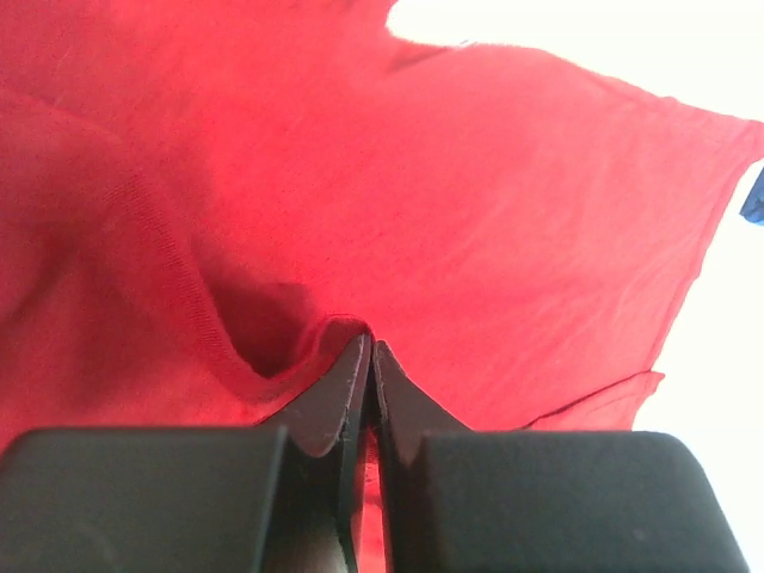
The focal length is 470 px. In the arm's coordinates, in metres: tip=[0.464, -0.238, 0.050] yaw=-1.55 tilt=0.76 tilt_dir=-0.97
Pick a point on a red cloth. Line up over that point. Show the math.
Red cloth: pixel (234, 173)
Going straight down, the gripper lands at: (317, 309)
Gap right in the image ≈ -0.025 m
Gap up in the image ≈ 0.054 m
Image right, in the arm's axes = (cos(yaw), sin(yaw)) = (cos(-1.55), sin(-1.55)) = (0.021, -1.000)
Image up, in the arm's axes = (-sin(yaw), cos(yaw)) = (1.000, 0.021)
Move = gap right × image right + gap up × image up = -0.025 × (0.021, -1.000) + 0.054 × (1.000, 0.021) = (0.053, 0.026) m
Target = tip + move = (0.464, -0.238) + (0.053, 0.026) = (0.517, -0.212) m
Length of the move = √(0.053² + 0.026²) = 0.059 m
Lined up already (within 0.02 m)? 0.059 ≥ 0.02, so no
